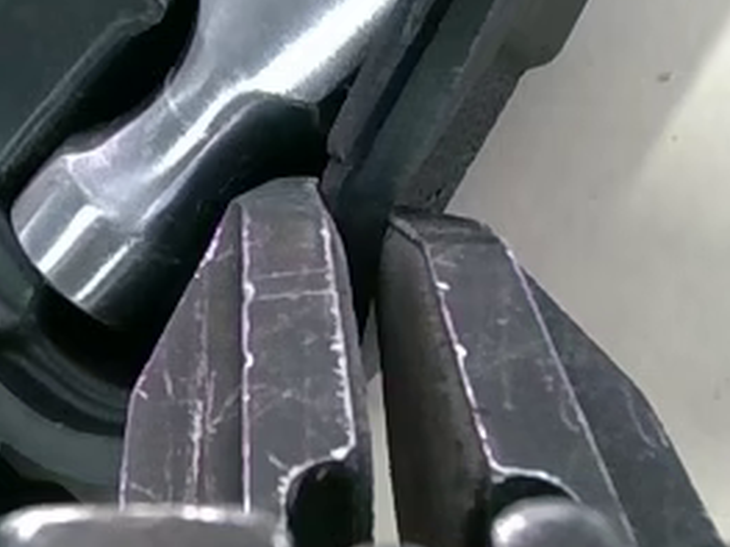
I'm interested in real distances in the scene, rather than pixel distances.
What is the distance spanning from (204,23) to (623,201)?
1.96 inches

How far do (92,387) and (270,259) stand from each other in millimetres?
37

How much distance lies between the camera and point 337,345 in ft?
0.238

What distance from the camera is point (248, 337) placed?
7.3 cm

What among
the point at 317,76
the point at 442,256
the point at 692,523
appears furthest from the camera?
the point at 317,76

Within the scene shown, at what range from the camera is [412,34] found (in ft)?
0.326

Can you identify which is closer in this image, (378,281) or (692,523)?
(692,523)

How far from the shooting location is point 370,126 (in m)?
0.101

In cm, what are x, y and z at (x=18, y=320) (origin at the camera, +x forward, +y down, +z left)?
(12.0, 0.5, 3.9)

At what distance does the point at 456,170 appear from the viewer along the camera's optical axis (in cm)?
10.7

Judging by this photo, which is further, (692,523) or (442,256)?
(442,256)

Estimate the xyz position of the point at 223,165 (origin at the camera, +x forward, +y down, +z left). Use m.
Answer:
(0.117, -0.012, 0.015)

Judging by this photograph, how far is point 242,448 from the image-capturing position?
64 mm

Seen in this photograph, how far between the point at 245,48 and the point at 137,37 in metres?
0.016

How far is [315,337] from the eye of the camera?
0.073 meters

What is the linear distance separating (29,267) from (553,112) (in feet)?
0.206

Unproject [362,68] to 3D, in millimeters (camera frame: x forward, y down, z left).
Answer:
(105, -20, 0)

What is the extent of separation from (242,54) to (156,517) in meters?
0.070

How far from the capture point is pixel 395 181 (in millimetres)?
99

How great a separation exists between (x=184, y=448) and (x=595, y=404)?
0.083 ft

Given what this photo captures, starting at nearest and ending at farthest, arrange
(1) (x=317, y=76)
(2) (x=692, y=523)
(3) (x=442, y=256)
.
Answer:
(2) (x=692, y=523)
(3) (x=442, y=256)
(1) (x=317, y=76)

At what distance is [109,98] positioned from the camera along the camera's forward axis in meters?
0.128
